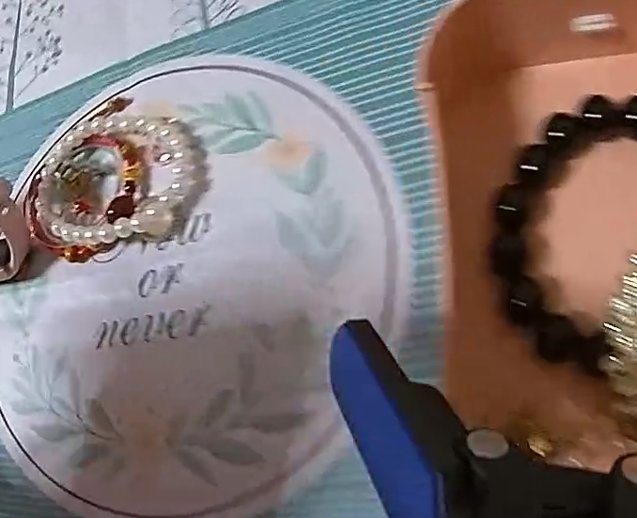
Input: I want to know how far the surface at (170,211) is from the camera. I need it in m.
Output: approx. 0.228 metres
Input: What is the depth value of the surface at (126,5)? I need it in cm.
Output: approx. 27.8 centimetres
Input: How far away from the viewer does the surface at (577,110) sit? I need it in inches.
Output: approx. 7.5 inches
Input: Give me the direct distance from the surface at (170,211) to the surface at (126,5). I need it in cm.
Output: approx. 13.5 centimetres
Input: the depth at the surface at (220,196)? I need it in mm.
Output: approx. 226 millimetres
